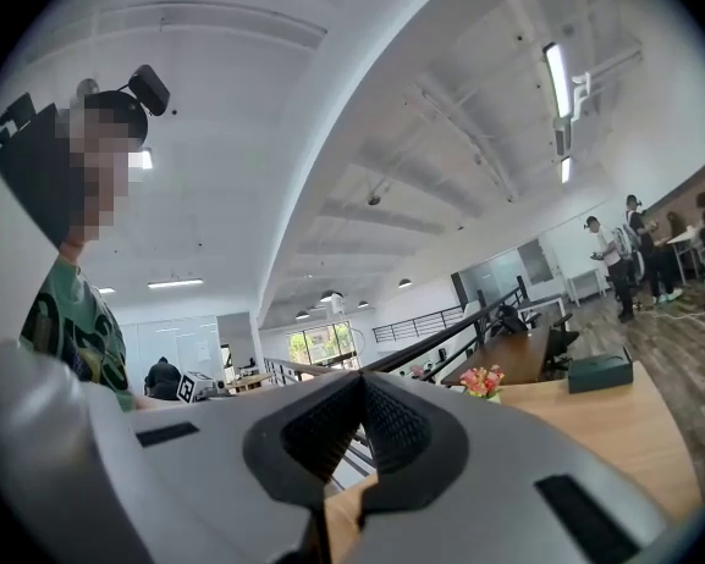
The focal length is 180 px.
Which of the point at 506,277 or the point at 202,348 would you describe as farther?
the point at 506,277

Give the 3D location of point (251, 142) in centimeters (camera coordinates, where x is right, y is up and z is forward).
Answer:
(-134.3, 181.7, 191.8)

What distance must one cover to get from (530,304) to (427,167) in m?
3.032

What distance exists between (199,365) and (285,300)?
3.839 meters

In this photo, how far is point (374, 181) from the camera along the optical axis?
3.178 m

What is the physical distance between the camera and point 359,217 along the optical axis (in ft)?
14.018

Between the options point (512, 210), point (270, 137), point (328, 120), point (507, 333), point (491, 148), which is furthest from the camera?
point (512, 210)

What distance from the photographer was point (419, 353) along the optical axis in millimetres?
1127

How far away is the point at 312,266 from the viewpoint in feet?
18.478

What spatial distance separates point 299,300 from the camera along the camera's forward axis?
7.255 meters

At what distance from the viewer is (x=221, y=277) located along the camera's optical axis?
15.400 feet

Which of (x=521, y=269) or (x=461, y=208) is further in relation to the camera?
(x=521, y=269)

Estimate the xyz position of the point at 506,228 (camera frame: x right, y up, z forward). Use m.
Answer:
(4.742, 1.684, 4.522)

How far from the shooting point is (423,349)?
1.152 meters

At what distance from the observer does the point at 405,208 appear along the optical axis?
171.36 inches

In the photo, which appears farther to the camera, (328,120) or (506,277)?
(506,277)

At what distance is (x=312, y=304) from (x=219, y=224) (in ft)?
15.671

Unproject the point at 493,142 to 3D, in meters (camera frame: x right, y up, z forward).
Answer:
(2.343, 2.414, 2.181)

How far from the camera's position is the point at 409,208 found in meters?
4.398

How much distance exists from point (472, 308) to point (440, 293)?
74.43 inches

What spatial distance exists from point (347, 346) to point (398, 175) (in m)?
6.610

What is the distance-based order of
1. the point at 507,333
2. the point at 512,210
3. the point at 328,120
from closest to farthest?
the point at 328,120 → the point at 507,333 → the point at 512,210

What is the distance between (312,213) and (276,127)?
1.599 metres
